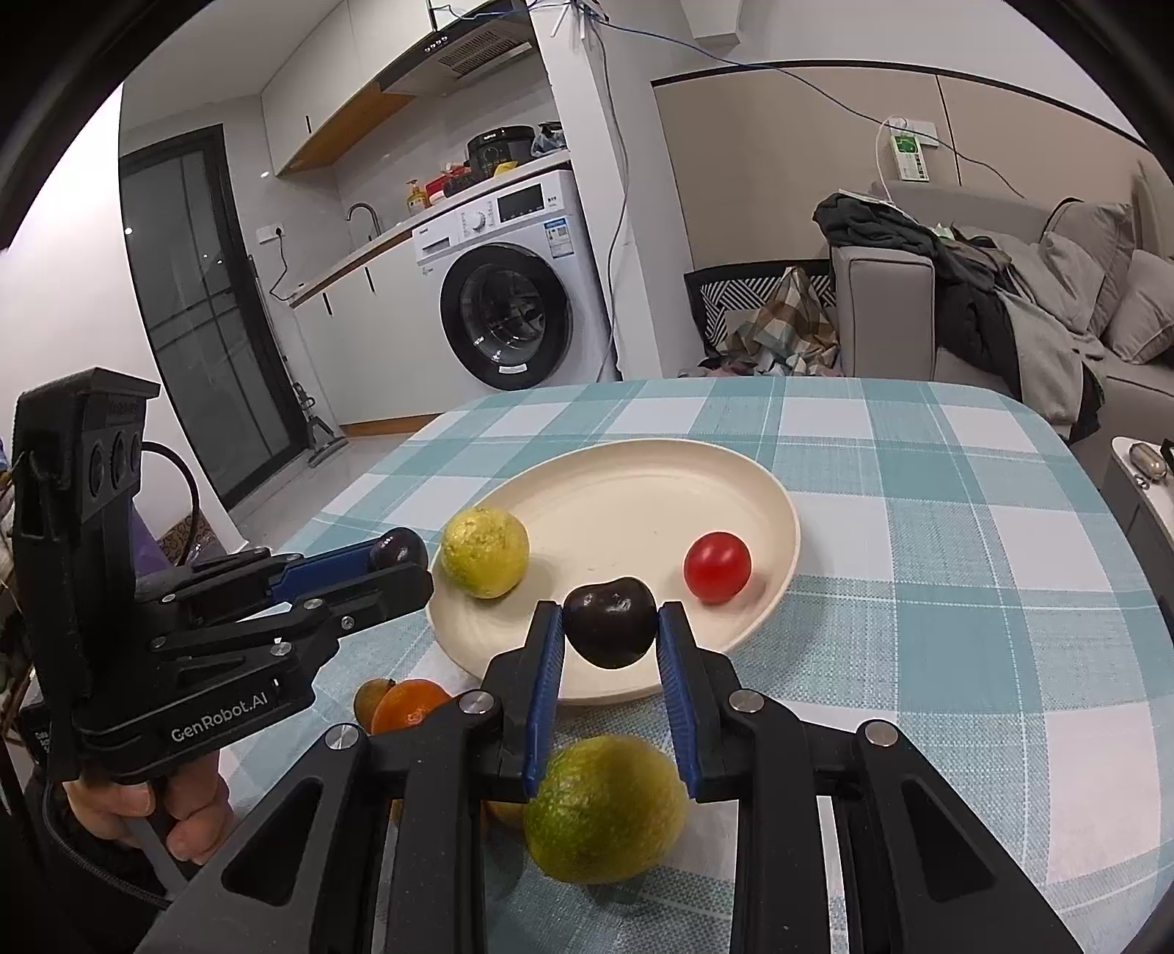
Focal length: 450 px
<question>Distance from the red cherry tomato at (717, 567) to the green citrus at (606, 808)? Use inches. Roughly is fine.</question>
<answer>Around 5 inches.</answer>
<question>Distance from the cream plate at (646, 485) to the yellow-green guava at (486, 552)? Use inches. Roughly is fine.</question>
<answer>Around 5 inches.</answer>
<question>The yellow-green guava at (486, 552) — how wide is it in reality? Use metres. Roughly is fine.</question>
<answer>Around 0.05 metres.</answer>
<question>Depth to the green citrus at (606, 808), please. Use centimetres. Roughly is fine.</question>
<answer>Around 10 centimetres.</answer>
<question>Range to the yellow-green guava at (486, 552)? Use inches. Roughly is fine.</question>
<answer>Around 9 inches.</answer>
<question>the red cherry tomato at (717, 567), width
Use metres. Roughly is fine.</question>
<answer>Around 0.03 metres.</answer>
